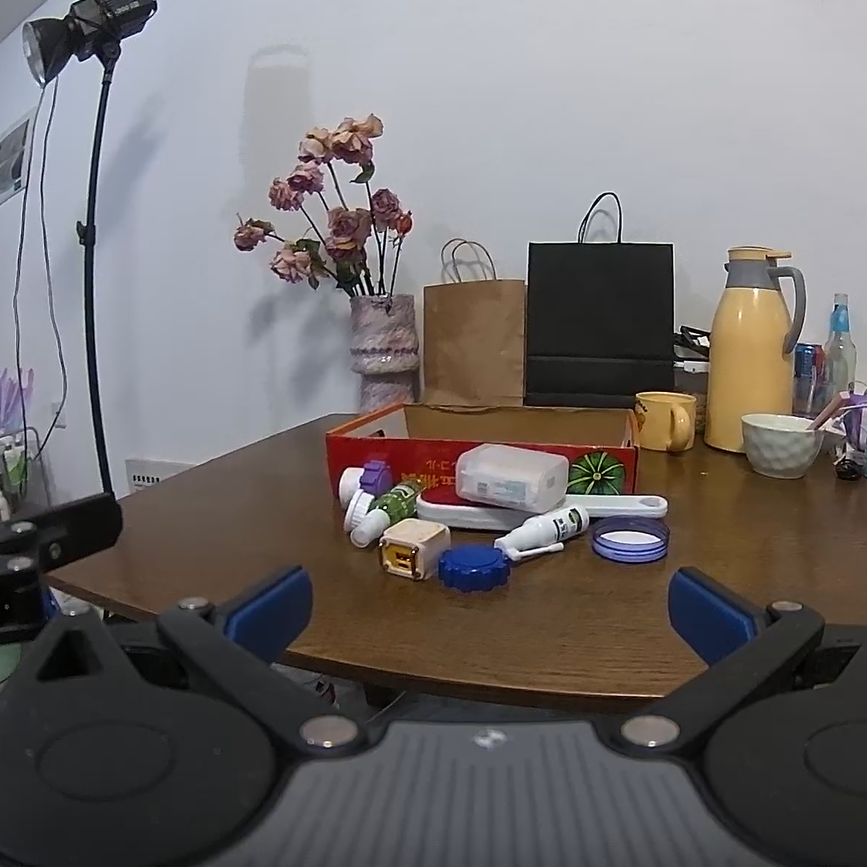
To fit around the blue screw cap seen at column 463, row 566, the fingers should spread 5 cm.
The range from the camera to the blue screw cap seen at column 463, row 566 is 39 cm.
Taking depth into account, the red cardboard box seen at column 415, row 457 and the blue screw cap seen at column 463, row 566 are 19 cm apart.
